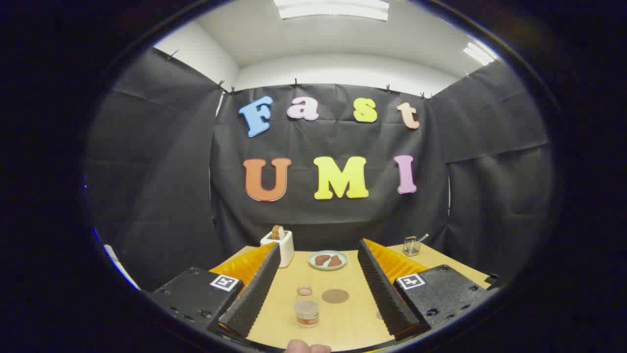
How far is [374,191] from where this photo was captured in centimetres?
100.0

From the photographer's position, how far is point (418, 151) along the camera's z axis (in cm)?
104.6

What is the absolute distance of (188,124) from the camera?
0.741 meters

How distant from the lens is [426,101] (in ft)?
3.723

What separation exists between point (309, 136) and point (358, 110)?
0.484 m

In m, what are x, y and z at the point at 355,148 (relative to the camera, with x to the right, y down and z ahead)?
(0.259, -0.270, 1.067)

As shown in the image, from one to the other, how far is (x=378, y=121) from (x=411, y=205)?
76.8 cm

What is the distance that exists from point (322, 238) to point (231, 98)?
1506 mm

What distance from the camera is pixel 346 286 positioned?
1.596 feet

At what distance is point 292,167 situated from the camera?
101.5 centimetres

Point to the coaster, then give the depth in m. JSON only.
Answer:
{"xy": [335, 295], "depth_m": 0.424}

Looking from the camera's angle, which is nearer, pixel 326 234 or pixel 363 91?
pixel 326 234

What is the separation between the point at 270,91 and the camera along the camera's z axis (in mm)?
1128

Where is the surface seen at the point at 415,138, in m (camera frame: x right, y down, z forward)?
(0.781, -0.408, 1.075)

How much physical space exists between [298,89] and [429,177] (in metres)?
1.345

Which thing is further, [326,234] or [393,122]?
[393,122]

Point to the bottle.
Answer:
(306, 306)

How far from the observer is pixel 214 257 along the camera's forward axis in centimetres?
82.5

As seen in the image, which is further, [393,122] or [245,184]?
[393,122]
